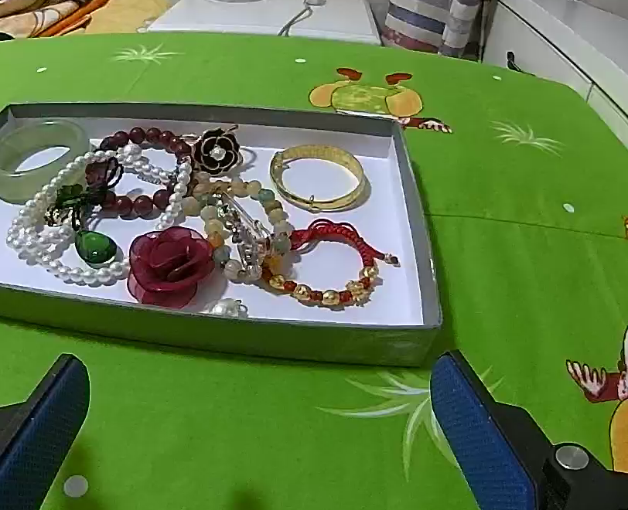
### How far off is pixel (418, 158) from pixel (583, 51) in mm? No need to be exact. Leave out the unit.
351

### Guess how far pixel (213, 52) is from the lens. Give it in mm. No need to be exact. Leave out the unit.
453

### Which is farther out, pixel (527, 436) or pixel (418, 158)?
pixel (418, 158)

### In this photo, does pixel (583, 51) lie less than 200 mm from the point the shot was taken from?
No.

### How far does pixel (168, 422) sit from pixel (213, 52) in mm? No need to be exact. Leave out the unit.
391

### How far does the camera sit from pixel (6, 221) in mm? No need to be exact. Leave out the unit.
249

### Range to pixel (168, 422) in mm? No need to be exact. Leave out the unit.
183

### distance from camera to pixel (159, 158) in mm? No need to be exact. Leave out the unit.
306

